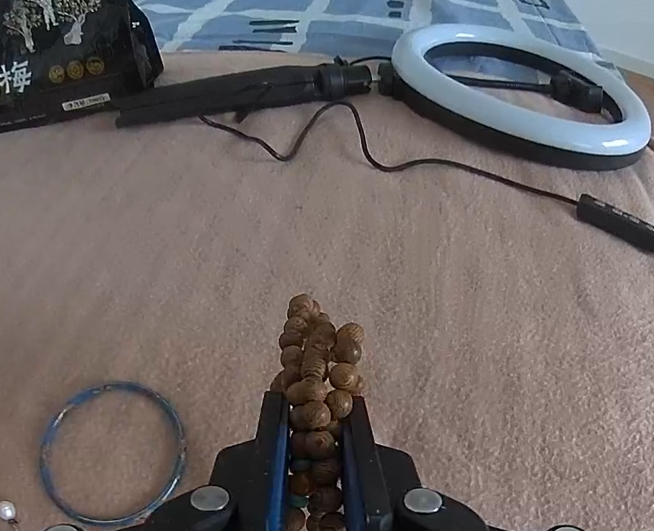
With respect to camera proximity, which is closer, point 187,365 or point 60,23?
point 187,365

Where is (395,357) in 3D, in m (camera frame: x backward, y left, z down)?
(-0.223, -0.032, 0.043)

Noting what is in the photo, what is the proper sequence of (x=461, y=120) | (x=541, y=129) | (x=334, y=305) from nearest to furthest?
(x=334, y=305) < (x=541, y=129) < (x=461, y=120)

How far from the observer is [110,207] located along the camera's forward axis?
0.298 meters

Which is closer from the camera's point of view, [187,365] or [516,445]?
[516,445]

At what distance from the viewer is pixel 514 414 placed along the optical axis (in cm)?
20.1

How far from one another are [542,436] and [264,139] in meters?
0.270

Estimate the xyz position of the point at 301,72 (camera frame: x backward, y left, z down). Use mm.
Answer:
(-370, 19, -156)

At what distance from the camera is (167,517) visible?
6.7 cm

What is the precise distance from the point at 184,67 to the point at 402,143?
0.230m

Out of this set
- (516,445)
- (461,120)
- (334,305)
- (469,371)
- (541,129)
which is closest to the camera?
(516,445)

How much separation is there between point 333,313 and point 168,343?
0.274 ft

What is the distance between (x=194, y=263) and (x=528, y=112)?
25.4 cm

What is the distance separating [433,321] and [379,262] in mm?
48

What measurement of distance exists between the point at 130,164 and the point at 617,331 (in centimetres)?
33.8

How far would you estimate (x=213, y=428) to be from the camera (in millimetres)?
198

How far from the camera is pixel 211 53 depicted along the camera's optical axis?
44.7 centimetres

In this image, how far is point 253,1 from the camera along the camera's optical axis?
62.7cm

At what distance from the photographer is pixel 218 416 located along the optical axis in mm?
202

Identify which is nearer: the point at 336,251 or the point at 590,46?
the point at 336,251

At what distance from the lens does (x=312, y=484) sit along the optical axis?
9.9cm

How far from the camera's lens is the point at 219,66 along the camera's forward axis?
424 mm

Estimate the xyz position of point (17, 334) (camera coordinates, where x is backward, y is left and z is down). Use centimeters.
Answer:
(-22.8, 17.2, 3.8)
